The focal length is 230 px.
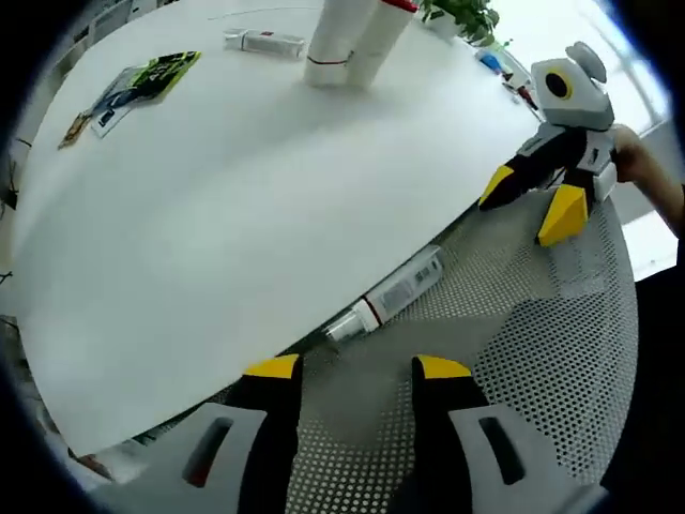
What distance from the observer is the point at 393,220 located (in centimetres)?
18.3

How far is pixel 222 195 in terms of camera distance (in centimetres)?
14.0

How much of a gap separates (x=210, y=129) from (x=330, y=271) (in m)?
0.161

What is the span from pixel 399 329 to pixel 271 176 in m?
0.150

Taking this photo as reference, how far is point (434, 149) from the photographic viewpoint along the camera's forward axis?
23.0cm

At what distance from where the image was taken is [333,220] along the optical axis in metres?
0.165

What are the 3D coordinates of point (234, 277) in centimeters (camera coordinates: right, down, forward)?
(-7.2, 1.3, 13.2)

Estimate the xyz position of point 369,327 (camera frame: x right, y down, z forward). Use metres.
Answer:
(0.016, 0.051, 0.161)

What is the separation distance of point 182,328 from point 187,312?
1.2cm

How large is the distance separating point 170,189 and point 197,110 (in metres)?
0.089

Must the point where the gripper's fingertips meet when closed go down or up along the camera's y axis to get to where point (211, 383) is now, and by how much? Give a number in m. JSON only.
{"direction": "down", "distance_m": 0.031}

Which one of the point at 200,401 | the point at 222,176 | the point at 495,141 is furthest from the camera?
the point at 495,141

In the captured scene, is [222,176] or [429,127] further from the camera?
[429,127]

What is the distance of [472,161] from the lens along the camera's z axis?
256 mm

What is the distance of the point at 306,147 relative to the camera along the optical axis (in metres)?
0.172

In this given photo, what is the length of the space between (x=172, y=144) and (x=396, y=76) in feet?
1.022

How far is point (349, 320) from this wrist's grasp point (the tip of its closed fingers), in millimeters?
36

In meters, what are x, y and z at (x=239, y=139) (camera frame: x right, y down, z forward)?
(-0.089, -0.097, 0.153)

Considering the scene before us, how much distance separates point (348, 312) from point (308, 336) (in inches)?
1.33

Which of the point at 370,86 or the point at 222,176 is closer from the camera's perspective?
the point at 222,176

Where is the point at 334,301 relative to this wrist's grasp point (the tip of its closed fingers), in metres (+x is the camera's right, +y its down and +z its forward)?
(-0.006, -0.021, 0.027)

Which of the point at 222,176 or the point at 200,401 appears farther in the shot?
the point at 222,176

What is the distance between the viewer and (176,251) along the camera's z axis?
12.1 centimetres

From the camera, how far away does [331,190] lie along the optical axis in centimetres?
17.0

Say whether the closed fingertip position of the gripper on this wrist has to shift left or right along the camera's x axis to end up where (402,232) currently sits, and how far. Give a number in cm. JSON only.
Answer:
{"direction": "right", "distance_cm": 4.8}

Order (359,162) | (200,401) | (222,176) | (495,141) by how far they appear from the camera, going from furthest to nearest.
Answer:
(495,141)
(359,162)
(222,176)
(200,401)

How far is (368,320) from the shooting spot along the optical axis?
0.161 meters
